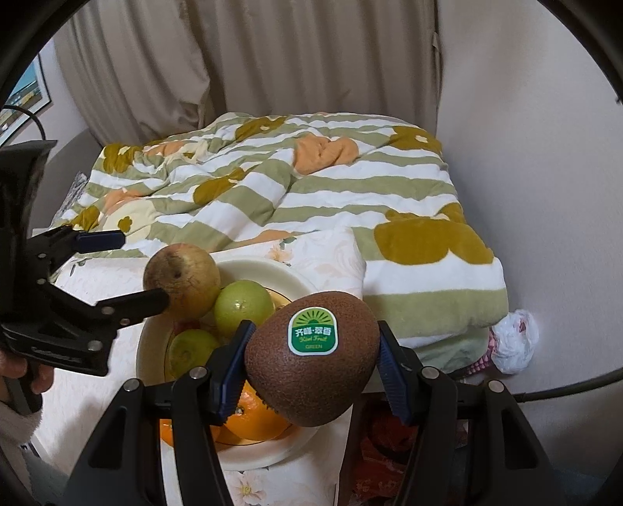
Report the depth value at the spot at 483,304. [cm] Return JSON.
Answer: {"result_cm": 31.1}
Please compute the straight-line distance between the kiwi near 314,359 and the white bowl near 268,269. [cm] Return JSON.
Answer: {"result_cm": 16.0}
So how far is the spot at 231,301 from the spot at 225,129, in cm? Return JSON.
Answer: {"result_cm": 104.1}
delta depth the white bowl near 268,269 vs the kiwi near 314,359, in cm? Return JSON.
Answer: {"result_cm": 15.1}
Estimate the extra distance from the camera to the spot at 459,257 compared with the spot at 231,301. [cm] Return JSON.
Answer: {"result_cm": 15.0}
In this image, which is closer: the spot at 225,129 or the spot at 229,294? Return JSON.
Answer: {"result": "spot at 229,294"}
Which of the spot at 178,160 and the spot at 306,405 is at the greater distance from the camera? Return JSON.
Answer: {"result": "spot at 178,160"}
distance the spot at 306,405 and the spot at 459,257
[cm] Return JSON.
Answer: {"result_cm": 35.8}
